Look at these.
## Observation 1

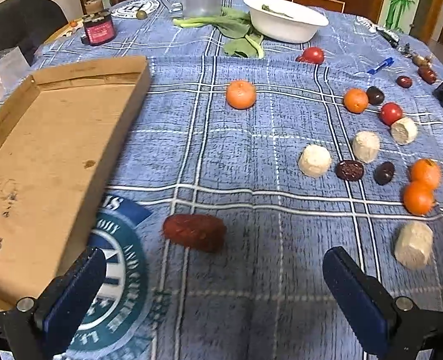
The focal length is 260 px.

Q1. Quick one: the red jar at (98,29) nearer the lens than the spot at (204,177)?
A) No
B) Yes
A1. A

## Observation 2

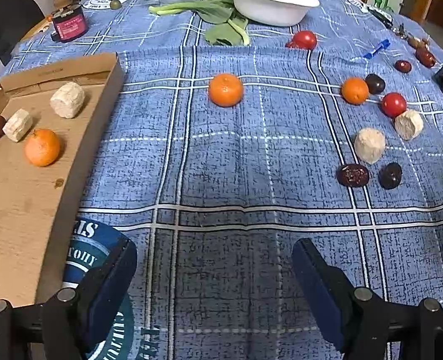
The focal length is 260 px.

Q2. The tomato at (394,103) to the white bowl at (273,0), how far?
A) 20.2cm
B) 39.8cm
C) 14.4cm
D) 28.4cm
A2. A

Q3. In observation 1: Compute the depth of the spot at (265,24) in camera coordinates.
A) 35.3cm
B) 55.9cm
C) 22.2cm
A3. A

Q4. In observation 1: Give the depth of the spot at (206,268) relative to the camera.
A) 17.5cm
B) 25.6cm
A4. A

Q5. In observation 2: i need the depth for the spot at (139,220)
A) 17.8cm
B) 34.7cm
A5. A

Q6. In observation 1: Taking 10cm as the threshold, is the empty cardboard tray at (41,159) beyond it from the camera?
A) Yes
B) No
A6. A

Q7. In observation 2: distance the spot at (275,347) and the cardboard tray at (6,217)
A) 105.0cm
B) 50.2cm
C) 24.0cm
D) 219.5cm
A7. C

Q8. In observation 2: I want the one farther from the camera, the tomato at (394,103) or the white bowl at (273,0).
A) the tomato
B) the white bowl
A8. B

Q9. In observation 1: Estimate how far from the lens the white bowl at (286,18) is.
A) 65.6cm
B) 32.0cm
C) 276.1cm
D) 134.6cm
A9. B

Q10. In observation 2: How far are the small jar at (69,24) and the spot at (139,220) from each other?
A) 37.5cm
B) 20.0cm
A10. A

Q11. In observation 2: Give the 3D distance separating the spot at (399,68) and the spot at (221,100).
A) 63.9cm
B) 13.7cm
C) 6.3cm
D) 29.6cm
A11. D

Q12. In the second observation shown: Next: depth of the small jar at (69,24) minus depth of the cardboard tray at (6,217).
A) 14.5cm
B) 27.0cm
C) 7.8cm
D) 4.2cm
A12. A

